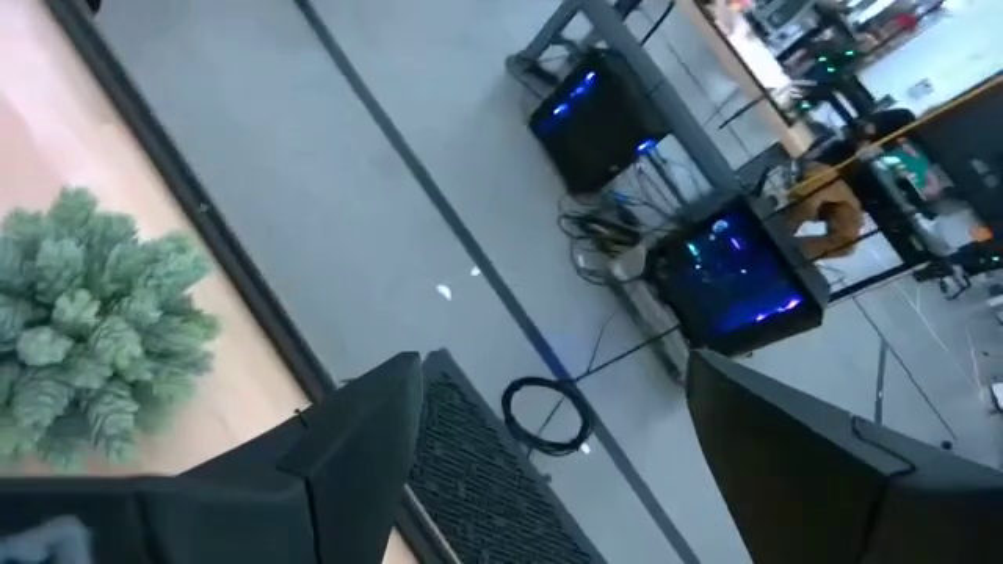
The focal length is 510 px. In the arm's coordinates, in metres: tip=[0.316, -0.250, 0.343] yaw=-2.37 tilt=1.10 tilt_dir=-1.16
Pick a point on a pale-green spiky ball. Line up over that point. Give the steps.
Pale-green spiky ball: at (105, 331)
Where the gripper would land: (228, 558)
Offset right in the image ≈ -0.106 m
Offset up in the image ≈ 0.078 m
Image right, in the arm's axes = (cos(yaw), sin(yaw)) = (cos(-2.37), sin(-2.37)) = (-0.717, -0.697)
Image up, in the arm's axes = (-sin(yaw), cos(yaw)) = (0.697, -0.717)
Move = offset right · image right + offset up · image up = -0.106 · (-0.717, -0.697) + 0.078 · (0.697, -0.717) = (0.130, 0.018) m
Goal = tip + move = (0.316, -0.250) + (0.130, 0.018) = (0.446, -0.232) m
Length of the move = √(0.130² + 0.018²) = 0.131 m
Lined up already (within 0.02 m)? 0.131 ≥ 0.02, so no
